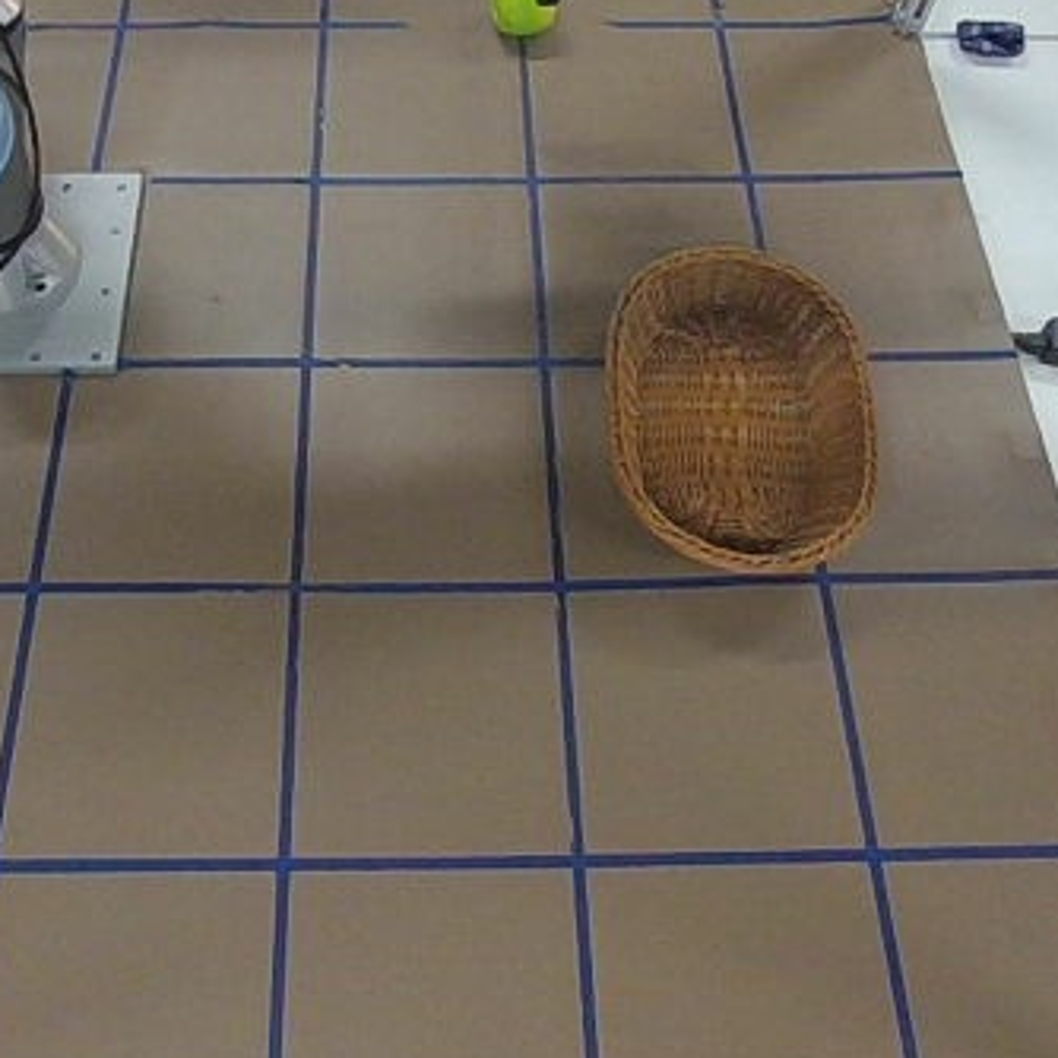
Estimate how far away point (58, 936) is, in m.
0.921
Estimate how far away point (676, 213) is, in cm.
127.4
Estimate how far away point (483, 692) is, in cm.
101.6
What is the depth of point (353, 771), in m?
0.981
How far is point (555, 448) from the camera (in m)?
1.133
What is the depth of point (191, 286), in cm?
123.1
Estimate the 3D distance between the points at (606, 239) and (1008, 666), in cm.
56.8
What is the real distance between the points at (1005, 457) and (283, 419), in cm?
69.8
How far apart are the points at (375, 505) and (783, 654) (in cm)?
39.1
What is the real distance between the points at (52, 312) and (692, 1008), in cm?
86.4
